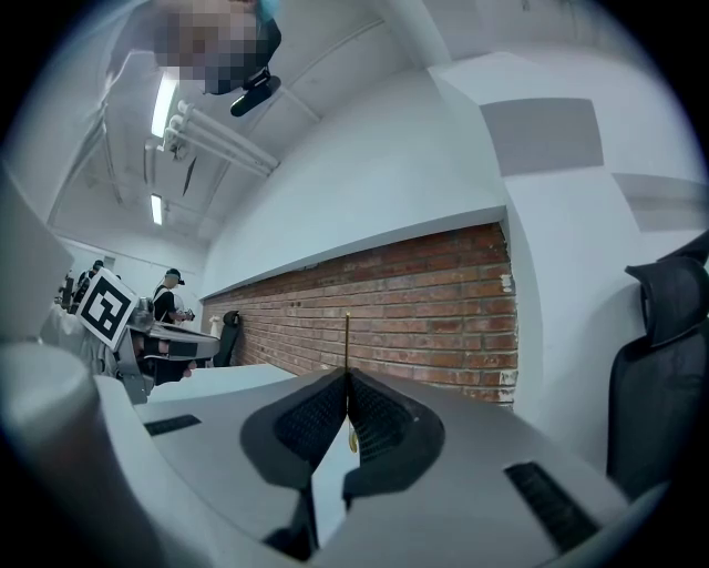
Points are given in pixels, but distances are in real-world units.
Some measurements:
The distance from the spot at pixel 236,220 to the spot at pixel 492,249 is 2914 millimetres.
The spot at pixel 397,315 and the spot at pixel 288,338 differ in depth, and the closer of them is the spot at pixel 397,315.
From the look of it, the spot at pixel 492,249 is 481 millimetres from the camera.
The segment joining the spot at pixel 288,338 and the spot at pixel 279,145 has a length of 2255 millimetres.
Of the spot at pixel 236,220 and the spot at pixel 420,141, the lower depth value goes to the spot at pixel 420,141.
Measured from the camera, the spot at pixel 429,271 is 607 millimetres away.
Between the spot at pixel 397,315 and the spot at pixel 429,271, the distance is 214 millimetres.
